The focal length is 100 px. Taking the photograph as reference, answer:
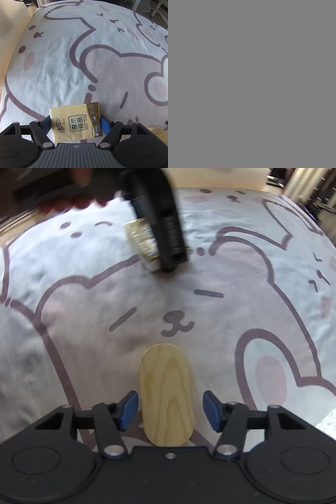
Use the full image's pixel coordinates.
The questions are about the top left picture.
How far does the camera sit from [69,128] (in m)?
0.117

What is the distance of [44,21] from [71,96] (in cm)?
24.2

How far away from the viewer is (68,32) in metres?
0.213

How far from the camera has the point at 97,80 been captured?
0.175 meters

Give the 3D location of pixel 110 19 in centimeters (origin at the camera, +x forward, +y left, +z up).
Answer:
(24.3, -8.4, 20.2)

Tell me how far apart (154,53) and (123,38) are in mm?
110

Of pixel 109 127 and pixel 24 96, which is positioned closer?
pixel 109 127

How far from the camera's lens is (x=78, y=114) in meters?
0.125

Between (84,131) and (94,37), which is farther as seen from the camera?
(94,37)

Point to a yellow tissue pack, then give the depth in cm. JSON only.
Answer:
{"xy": [75, 121], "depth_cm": 12.1}

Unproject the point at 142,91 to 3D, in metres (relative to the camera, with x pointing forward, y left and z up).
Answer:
(0.178, -0.124, -0.013)

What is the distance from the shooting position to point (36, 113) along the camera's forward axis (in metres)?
0.151

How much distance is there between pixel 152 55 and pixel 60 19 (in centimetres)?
27.7

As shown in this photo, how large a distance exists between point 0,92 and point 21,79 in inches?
5.27

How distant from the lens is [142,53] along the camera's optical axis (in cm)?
21.2

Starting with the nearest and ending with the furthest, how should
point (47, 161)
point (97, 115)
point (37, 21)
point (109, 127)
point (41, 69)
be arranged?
point (47, 161) < point (109, 127) < point (97, 115) < point (41, 69) < point (37, 21)

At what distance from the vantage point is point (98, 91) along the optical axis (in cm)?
16.9

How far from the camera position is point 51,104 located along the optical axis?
0.518 feet
